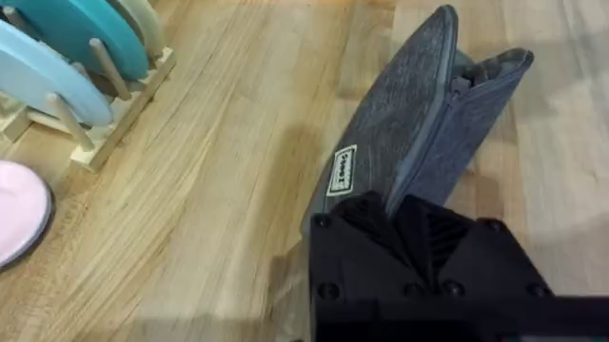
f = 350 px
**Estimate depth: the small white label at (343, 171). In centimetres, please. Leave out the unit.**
23.0

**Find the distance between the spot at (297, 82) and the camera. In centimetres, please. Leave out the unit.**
33.0

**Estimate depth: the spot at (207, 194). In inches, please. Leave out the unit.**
10.4

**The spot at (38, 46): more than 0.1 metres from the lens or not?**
Yep

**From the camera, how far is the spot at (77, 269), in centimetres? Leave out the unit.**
22.6

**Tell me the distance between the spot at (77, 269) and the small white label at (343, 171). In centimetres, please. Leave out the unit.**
18.6

